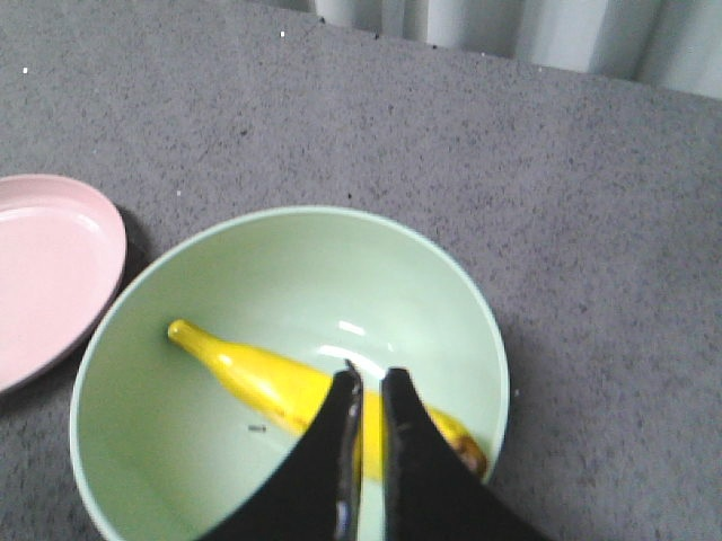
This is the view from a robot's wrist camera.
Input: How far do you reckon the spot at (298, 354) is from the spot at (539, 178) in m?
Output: 0.25 m
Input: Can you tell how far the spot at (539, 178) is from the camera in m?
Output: 0.46 m
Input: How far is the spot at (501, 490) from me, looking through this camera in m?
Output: 0.31 m
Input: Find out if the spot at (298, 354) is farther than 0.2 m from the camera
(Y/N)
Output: Y
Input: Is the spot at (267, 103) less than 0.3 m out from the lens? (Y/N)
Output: N
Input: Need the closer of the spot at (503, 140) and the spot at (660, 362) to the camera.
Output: the spot at (660, 362)
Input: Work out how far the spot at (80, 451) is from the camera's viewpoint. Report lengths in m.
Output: 0.24 m
